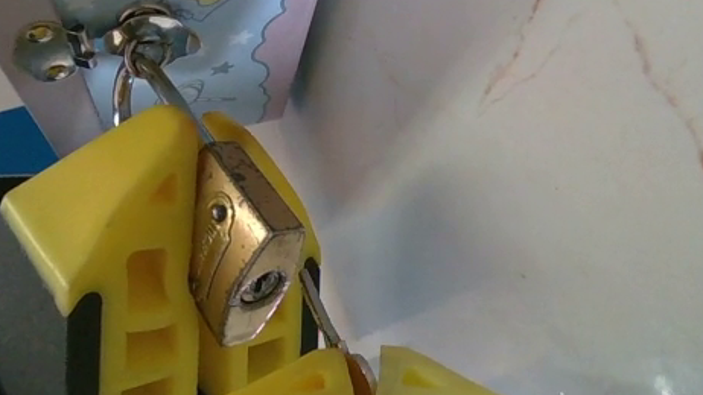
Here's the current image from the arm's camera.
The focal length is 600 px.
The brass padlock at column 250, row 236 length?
3.3 centimeters
